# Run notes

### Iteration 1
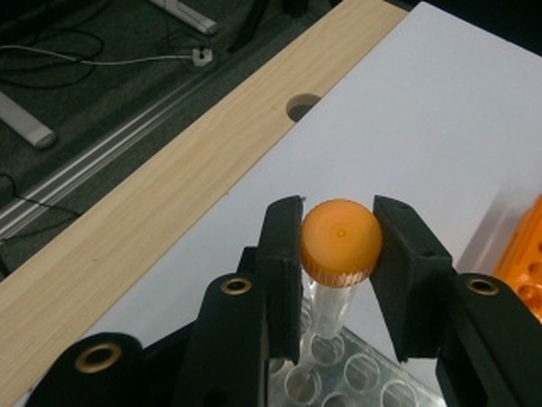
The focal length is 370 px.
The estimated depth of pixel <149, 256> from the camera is 33 cm.
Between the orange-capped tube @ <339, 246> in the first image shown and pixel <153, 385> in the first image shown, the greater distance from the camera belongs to the orange-capped tube @ <339, 246> in the first image shown.

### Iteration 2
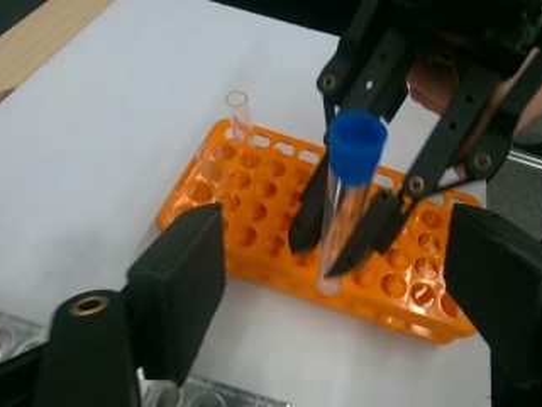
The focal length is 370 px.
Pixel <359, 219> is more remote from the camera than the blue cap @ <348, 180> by 2 cm.
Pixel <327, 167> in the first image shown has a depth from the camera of 35 cm.
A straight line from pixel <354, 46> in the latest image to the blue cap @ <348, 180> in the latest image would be 6 cm long.
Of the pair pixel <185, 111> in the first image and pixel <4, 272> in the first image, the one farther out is pixel <185, 111> in the first image.
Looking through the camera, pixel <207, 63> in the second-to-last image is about 139 cm away.
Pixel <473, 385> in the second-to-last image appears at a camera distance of 6 cm.
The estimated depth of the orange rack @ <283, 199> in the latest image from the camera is 29 cm.
